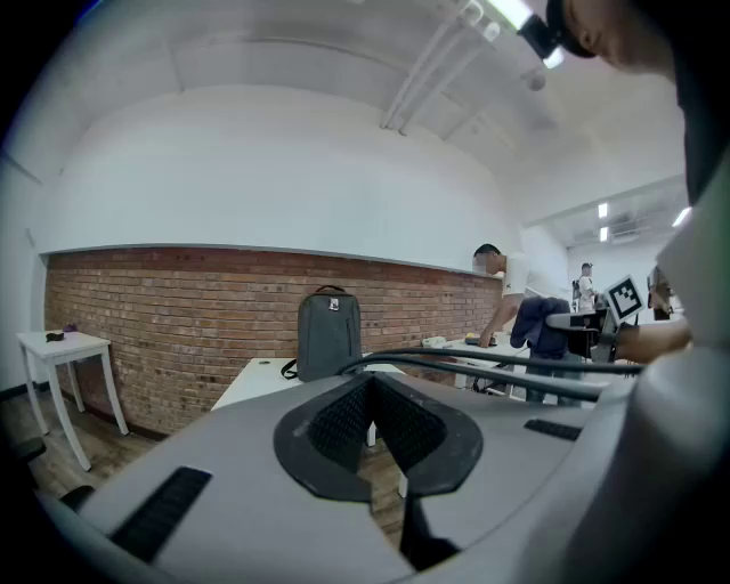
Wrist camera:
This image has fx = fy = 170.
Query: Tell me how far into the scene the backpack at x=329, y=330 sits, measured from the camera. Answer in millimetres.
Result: Around 722 mm.
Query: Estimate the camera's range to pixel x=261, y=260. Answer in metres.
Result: Around 0.980 m.
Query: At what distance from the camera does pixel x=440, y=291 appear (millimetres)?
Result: Around 1459 mm.
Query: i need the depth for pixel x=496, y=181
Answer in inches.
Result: Around 69.5 in.
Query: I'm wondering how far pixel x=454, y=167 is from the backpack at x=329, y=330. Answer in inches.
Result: Around 77.7 in.
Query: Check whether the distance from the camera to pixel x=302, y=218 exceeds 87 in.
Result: No.
